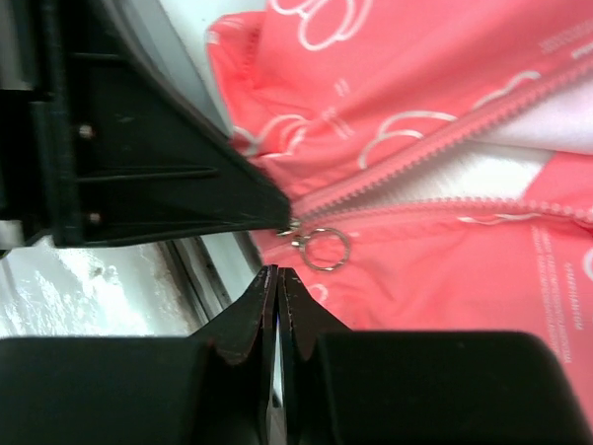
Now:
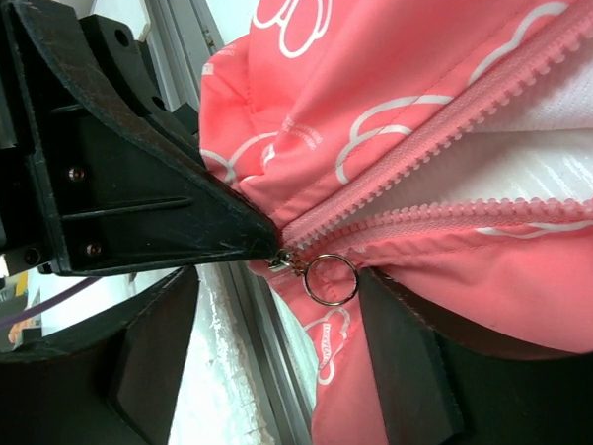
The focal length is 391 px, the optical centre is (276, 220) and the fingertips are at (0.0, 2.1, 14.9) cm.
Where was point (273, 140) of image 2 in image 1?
[304, 125]
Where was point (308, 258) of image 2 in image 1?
[309, 228]
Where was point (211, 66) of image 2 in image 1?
[217, 35]
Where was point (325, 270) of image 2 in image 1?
[318, 241]
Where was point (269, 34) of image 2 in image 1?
[289, 21]
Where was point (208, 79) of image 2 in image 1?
[214, 48]
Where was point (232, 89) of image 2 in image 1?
[233, 62]
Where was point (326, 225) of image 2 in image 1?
[337, 200]
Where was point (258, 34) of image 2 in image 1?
[275, 17]
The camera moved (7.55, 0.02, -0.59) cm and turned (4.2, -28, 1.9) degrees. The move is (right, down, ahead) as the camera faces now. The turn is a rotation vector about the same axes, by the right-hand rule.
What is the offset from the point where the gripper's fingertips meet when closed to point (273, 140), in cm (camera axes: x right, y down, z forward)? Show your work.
Same point in image 1: (304, 125)
Lens distortion: small
With the camera's turn undone = (304, 125) rotated by (-4.2, 28, -1.9) degrees = (515, 137)
Parallax in x = 515 - 273 = 242 px
Pixels from centre = 515 - 276 = 239 px
Depth = (focal length * move right - pixels from centre * move ahead) / parallax = (391 * 7.55 - 239 * (-0.59)) / 242 = (2952.05 - (-141.01)) / 242 = 3093.06 / 242 = 12.8 cm
Right of the camera = (x - centre x) * depth / focal length = (273 - 276) * 12.8 / 391 = -0.1 cm
Down from the camera = (y - centre y) * depth / focal length = (140 - 220) * 12.8 / 391 = -2.6 cm
From the fingertips = (right, down, depth) - fingertips = (-0.1, -2.6, 12.8) - (0.0, 2.1, 14.9) = (-0.1, -4.7, -2.1) cm
Between the fingers? no
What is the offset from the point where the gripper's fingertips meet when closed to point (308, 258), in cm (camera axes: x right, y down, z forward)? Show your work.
Same point in image 1: (309, 228)
Lens distortion: small
With the camera's turn undone = (309, 228) rotated by (-4.2, 28, -1.9) degrees = (530, 257)
Parallax in x = 530 - 308 = 222 px
Pixels from centre = 530 - 276 = 254 px
Depth = (focal length * move right - pixels from centre * move ahead) / parallax = (391 * 7.55 - 254 * (-0.59)) / 222 = (2952.05 - (-149.86)) / 222 = 3101.91 / 222 = 14.0 cm
Right of the camera = (x - centre x) * depth / focal length = (308 - 276) * 14.0 / 391 = 1.1 cm
Down from the camera = (y - centre y) * depth / focal length = (258 - 220) * 14.0 / 391 = 1.4 cm
From the fingertips = (right, down, depth) - fingertips = (1.1, 1.4, 14.0) - (0.0, 2.1, 14.9) = (1.1, -0.7, -0.9) cm
Between the fingers? maybe
